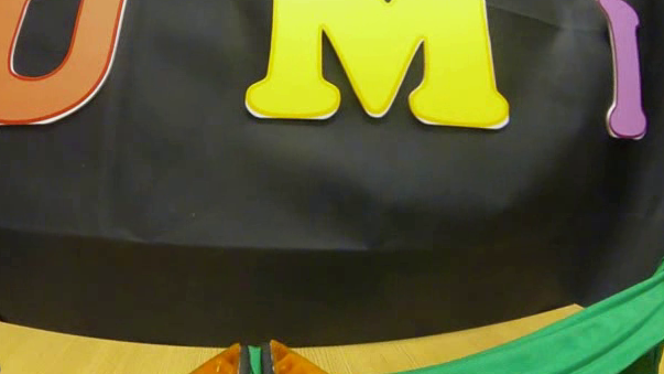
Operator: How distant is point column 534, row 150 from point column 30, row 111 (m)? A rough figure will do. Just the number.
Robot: 0.70
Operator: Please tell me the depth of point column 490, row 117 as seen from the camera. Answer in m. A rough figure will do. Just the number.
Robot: 0.44
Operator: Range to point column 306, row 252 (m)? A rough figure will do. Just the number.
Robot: 0.41
